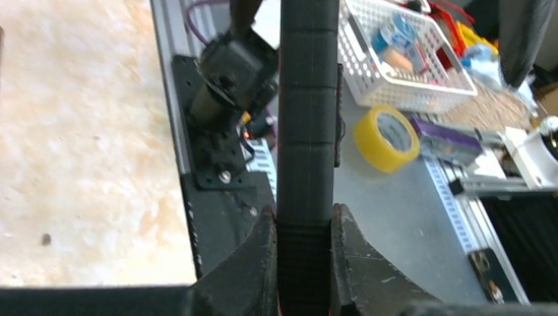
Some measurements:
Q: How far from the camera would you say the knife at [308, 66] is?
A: 121 millimetres
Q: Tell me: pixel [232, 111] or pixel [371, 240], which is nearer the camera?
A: pixel [232, 111]
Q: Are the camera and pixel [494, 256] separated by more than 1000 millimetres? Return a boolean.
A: false
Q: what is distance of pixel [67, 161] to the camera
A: 448 millimetres
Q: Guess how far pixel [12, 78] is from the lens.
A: 463 millimetres
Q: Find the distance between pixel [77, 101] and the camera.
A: 488 millimetres
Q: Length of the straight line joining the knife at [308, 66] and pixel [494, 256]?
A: 749 millimetres
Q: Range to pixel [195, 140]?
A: 531 millimetres
